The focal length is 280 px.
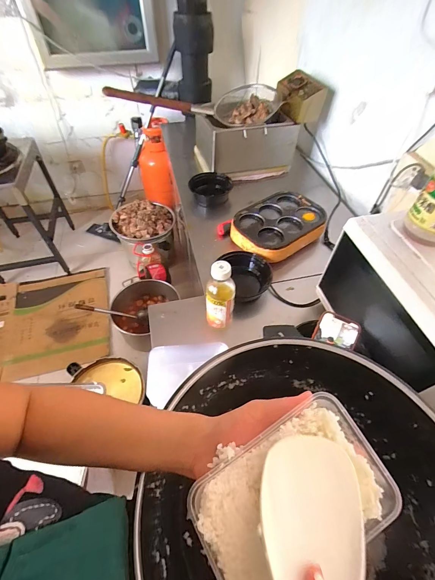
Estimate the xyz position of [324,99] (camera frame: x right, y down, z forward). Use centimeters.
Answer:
(40.6, -72.1, 105.6)

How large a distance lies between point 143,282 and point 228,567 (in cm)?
144.3

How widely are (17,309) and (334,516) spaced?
2053mm

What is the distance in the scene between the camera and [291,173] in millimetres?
1254

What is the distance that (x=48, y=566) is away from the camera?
0.162m

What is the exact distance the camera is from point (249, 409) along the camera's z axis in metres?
0.287

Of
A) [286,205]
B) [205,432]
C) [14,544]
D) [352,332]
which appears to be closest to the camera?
[14,544]

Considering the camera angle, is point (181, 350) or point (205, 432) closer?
point (205, 432)

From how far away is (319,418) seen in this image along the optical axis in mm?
273

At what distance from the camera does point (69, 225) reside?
217.4cm

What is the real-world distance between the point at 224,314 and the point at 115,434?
393 mm

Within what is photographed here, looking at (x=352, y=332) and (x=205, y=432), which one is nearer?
(x=205, y=432)

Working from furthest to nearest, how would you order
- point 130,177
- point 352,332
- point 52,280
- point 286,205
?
point 130,177, point 52,280, point 286,205, point 352,332

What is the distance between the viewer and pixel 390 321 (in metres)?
0.539

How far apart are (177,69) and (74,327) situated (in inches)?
65.37

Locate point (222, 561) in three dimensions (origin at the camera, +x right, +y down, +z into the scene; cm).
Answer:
(0.4, 21.7, 22.3)

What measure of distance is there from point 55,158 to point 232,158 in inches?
67.32

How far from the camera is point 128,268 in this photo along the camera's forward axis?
196.2 centimetres

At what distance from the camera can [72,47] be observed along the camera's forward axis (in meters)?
1.580

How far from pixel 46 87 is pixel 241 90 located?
1451 millimetres

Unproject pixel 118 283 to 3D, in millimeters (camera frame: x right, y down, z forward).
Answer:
(-702, -47, 1986)

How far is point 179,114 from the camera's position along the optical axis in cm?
161.5

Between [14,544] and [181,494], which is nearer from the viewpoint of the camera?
[14,544]
